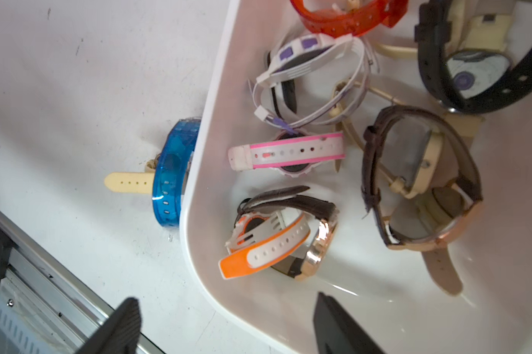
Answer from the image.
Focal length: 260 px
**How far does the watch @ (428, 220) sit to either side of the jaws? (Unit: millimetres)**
Estimate: 109 millimetres right.

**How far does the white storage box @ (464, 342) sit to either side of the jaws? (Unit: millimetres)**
Estimate: 114 millimetres right.

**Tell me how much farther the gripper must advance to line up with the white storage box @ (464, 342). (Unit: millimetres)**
15 millimetres in the pointing direction.

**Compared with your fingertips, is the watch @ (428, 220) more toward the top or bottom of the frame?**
The watch @ (428, 220) is closer to the top edge than the fingertips.

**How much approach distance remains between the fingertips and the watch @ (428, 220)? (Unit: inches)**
About 2.1 inches along the axis.

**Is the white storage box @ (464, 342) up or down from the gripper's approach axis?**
Move down.

